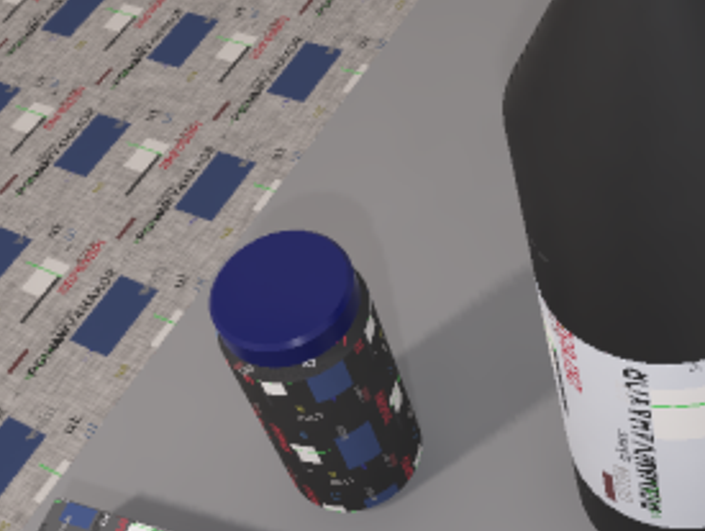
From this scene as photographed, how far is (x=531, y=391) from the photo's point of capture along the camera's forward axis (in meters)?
0.584

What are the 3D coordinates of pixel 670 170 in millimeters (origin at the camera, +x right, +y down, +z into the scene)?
(85, -25, 333)

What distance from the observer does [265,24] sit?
2252 mm

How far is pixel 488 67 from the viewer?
2.367 feet

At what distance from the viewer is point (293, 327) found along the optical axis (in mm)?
469

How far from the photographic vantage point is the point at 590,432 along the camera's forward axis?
45.9 centimetres

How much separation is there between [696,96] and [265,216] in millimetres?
391

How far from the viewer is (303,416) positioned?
0.498 metres

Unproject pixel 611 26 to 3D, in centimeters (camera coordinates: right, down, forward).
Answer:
(6.7, -6.2, 32.2)

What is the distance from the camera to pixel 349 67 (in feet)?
6.978

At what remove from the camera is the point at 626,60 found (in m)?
0.323
